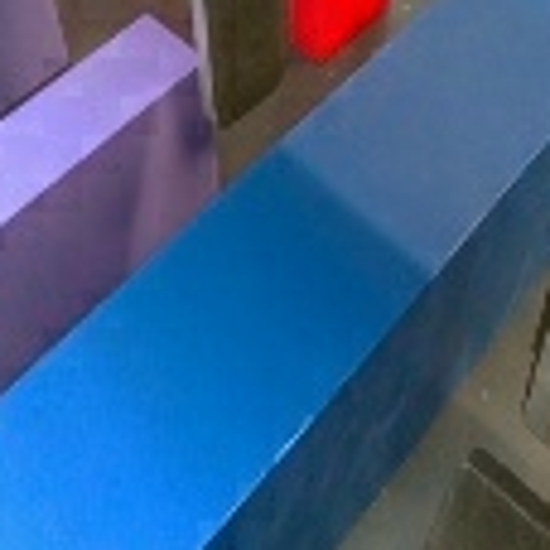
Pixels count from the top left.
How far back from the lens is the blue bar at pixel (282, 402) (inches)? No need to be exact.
It's roughly 4 inches from the lens.
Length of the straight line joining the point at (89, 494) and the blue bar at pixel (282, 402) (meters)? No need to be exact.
About 0.03 meters apart.
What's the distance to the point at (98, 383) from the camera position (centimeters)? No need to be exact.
12 centimeters, roughly.
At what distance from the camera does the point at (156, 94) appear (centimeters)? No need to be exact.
Estimated at 16 centimeters.
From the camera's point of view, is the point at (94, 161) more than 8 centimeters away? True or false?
true
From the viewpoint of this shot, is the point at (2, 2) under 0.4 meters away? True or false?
true
